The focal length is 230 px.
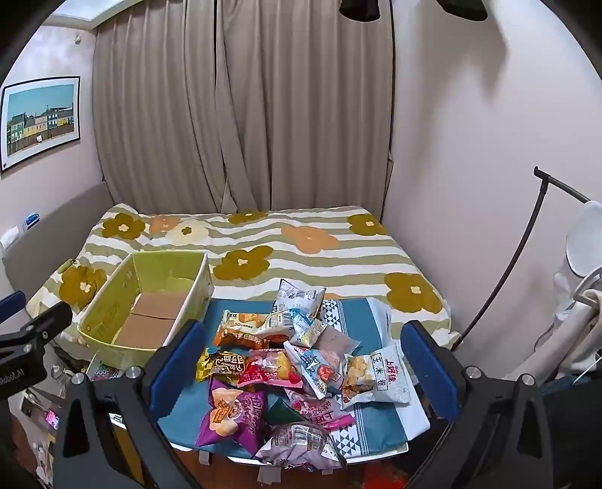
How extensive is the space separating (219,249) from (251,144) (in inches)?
27.42

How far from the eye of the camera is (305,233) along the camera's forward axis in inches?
47.59

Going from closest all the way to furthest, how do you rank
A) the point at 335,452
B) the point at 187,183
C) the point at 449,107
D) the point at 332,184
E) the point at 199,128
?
1. the point at 335,452
2. the point at 449,107
3. the point at 199,128
4. the point at 187,183
5. the point at 332,184

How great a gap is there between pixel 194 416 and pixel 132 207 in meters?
1.61

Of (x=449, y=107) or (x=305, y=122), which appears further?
(x=305, y=122)

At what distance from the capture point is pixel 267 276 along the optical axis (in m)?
0.88

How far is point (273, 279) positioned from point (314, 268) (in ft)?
0.64

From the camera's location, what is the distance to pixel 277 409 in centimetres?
31.1

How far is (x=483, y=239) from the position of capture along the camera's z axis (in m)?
0.69

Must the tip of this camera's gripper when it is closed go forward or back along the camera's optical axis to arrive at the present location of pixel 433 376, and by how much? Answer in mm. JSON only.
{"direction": "back", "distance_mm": 49}

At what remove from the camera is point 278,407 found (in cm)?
31.3

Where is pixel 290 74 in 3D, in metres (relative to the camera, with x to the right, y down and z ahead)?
(-0.068, -1.062, 1.043)

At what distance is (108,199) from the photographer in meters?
1.20

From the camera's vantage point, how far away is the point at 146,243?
1.08m

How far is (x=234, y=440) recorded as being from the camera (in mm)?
260

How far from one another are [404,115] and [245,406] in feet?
4.88

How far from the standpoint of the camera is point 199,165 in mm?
1294

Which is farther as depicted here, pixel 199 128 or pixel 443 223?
pixel 199 128

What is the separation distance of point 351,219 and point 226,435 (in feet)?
4.32

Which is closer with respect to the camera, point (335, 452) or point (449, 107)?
point (335, 452)

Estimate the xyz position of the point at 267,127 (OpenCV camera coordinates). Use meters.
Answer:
(-0.215, -0.802, 1.269)

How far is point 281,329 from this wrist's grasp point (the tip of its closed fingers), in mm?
284

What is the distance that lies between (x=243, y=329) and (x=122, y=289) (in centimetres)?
37.0

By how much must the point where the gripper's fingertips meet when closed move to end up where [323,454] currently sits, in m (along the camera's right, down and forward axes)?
(0.025, 0.206, 0.075)

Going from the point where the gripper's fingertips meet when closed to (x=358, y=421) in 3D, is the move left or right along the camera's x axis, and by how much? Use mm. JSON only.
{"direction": "right", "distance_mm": 96}

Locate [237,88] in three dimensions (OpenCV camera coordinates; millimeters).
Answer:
(-376, -984, 1053)

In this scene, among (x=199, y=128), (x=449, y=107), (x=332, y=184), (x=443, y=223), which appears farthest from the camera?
(x=332, y=184)
